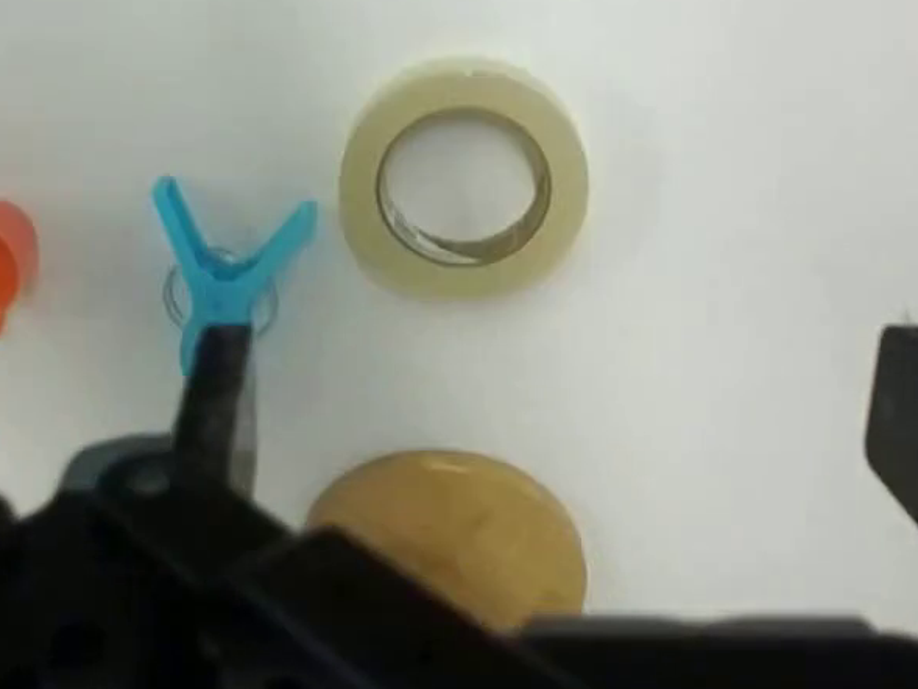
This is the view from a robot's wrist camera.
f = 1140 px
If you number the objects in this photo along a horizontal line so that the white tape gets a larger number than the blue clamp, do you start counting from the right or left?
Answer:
left
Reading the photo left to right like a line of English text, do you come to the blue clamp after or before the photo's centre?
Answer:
before
